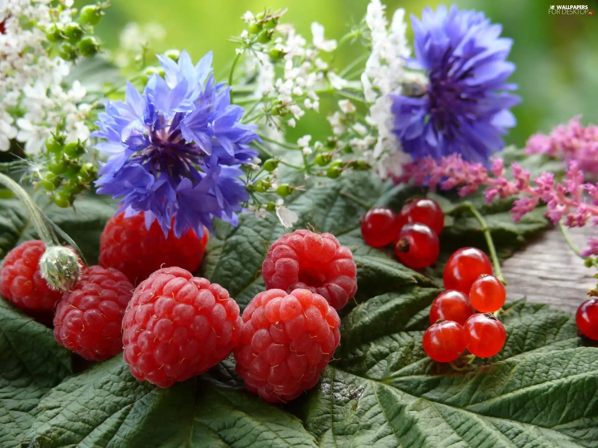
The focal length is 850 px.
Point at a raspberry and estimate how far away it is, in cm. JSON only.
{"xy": [179, 327], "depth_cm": 13.7}
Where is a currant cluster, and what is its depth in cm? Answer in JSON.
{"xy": [463, 309], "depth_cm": 15.4}
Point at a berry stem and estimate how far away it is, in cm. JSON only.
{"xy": [486, 237], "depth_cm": 17.8}
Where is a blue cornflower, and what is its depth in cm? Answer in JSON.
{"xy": [176, 148], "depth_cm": 15.0}
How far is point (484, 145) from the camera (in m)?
0.189
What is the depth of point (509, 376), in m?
0.146
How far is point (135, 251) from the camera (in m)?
0.158
